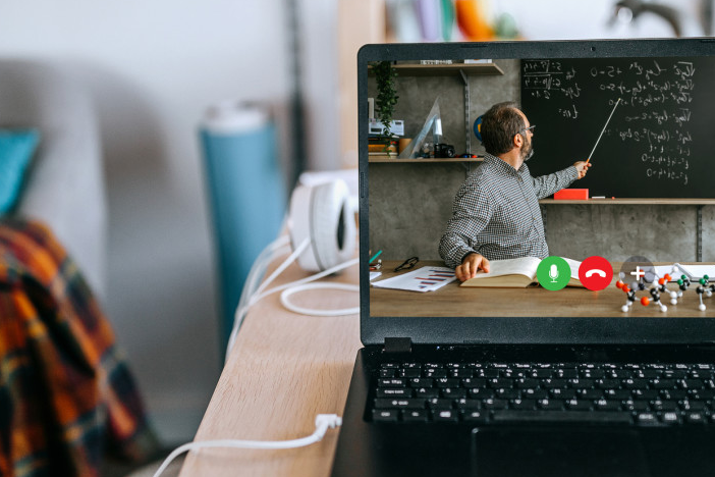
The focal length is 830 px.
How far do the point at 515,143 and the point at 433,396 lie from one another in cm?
23

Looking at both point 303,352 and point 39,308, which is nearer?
point 303,352

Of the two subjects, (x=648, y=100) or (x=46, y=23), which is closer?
(x=648, y=100)

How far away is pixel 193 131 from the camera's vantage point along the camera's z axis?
6.46 feet

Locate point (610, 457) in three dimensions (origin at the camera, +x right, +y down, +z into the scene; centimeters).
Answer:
(16, 13, 50)

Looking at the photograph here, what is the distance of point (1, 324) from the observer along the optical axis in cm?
132

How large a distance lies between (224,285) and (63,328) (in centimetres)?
43

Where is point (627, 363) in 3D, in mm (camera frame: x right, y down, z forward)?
(206, 95, 623)

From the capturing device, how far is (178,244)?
2041mm

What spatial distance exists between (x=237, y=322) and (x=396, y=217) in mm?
214

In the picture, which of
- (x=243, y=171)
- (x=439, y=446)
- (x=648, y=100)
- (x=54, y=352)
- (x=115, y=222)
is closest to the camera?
(x=439, y=446)

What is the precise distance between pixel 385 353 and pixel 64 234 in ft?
3.63

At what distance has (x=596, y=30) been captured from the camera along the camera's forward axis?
5.64ft

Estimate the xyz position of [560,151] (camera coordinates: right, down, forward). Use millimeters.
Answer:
(169, -72, 681)

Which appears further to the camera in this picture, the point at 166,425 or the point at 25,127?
the point at 166,425

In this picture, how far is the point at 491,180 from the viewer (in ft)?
2.30

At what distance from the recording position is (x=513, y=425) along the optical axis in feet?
1.78

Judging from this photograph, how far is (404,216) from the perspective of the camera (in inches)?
27.9

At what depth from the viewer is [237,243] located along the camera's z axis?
1727 mm

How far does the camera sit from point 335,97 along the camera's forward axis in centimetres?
189

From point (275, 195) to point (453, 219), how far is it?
1183mm

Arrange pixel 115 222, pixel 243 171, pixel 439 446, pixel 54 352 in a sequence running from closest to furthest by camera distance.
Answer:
pixel 439 446
pixel 54 352
pixel 243 171
pixel 115 222

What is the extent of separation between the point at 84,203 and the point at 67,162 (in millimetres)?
91
